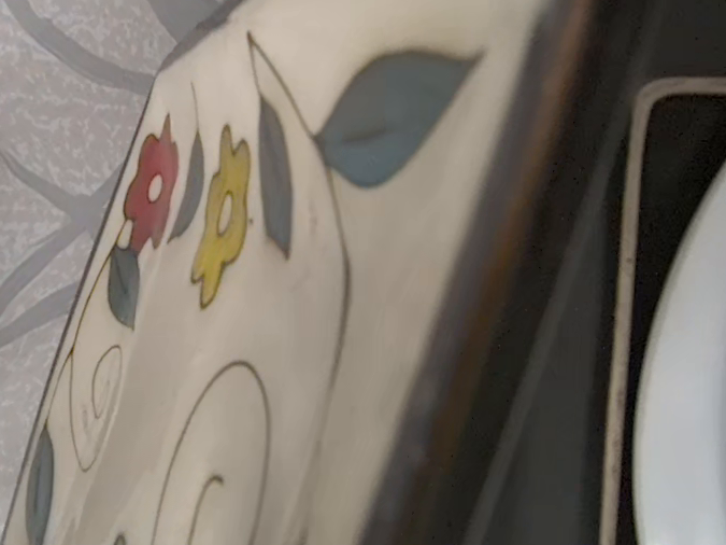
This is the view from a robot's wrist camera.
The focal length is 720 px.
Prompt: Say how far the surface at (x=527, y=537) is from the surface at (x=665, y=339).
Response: Just about 5.1 centimeters.

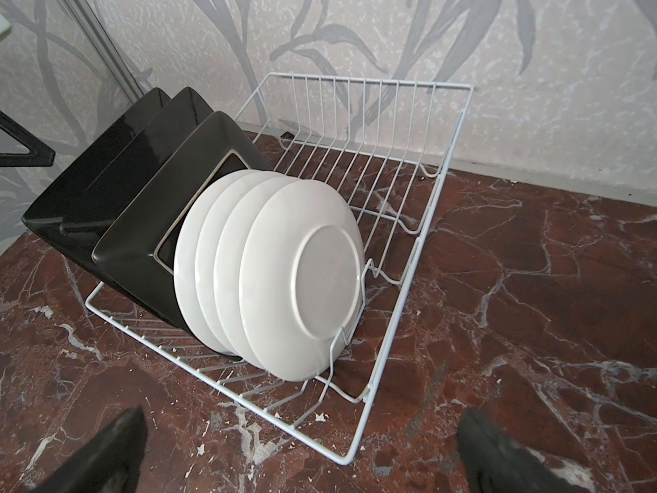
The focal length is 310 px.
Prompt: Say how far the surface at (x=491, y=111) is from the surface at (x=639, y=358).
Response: Just about 32.6 centimeters.

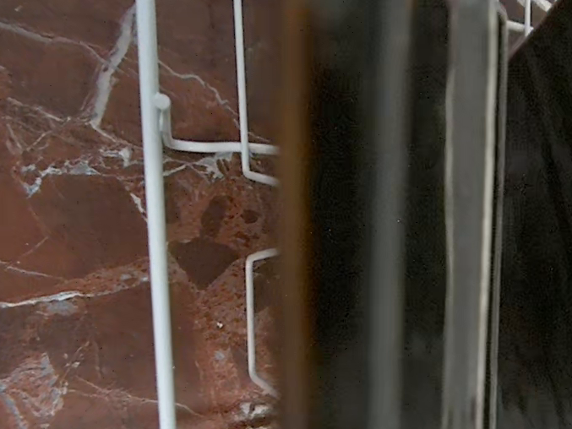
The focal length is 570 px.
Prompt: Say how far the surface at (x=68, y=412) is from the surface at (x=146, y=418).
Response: Just about 3.3 centimeters.

